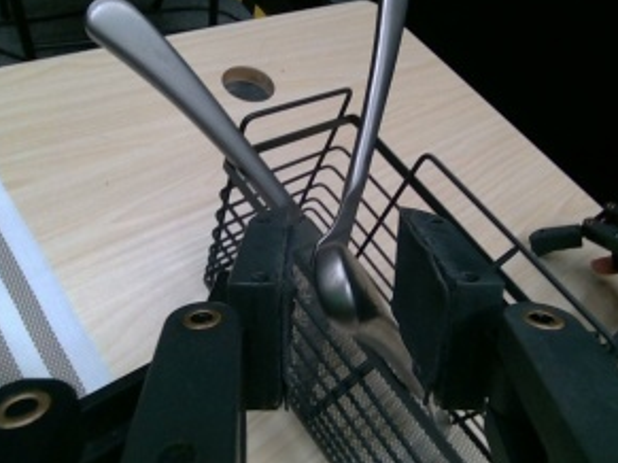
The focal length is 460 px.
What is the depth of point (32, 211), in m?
0.299
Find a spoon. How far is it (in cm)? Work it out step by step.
Pixel: (122, 30)
Edge pixels: (92, 3), (274, 175)
Apparent span = √((274 − 92)² + (175 − 3)²) = 250 px
Actual span ≈ 9.1 cm
Depth = focal length × actual span / apparent span = 460 × 9.1 / 250 = 16.7 cm
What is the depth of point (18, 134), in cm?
33.0
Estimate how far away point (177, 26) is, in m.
1.439
